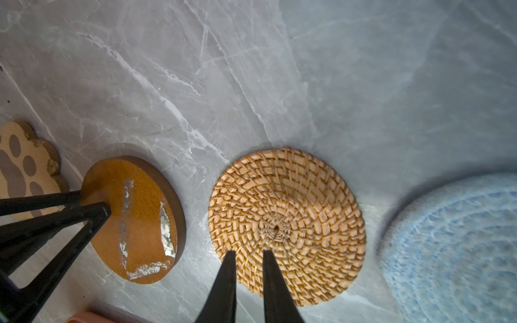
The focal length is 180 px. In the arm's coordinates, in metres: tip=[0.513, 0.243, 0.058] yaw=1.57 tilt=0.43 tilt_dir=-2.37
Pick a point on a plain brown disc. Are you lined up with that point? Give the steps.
Plain brown disc: at (139, 241)
Going straight down, the gripper lands at: (265, 225)
Error right in the image ≈ -0.109 m
Error up in the image ≈ -0.028 m
Image right, in the arm's axes = (cos(yaw), sin(yaw)) = (cos(1.57), sin(1.57)) = (0.001, 1.000)
Image up, in the arm's axes = (-sin(yaw), cos(yaw)) = (-1.000, 0.001)
Move = error right · image right + error up · image up = -0.109 · (0.001, 1.000) + (-0.028) · (-1.000, 0.001) = (0.028, -0.109) m
New position = tip + move = (0.513, 0.243) + (0.028, -0.109) = (0.541, 0.134) m
Distance to move = √(0.028² + (-0.109)²) = 0.113 m
Lined up (within 0.02 m)? 0.113 ≥ 0.02, so no
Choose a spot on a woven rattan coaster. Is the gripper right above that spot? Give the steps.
Woven rattan coaster: at (284, 206)
Going straight down, the gripper lands at: (265, 225)
Error right in the image ≈ 0.013 m
Error up in the image ≈ 0.014 m
Image right, in the arm's axes = (cos(yaw), sin(yaw)) = (cos(1.57), sin(1.57)) = (0.001, 1.000)
Image up, in the arm's axes = (-sin(yaw), cos(yaw)) = (-1.000, 0.001)
Move = error right · image right + error up · image up = 0.013 · (0.001, 1.000) + 0.014 · (-1.000, 0.001) = (-0.014, 0.013) m
New position = tip + move = (0.513, 0.243) + (-0.014, 0.013) = (0.499, 0.256) m
Distance to move = √((-0.014)² + 0.013²) = 0.019 m
Lined up (within 0.02 m)? 0.019 < 0.02, so yes
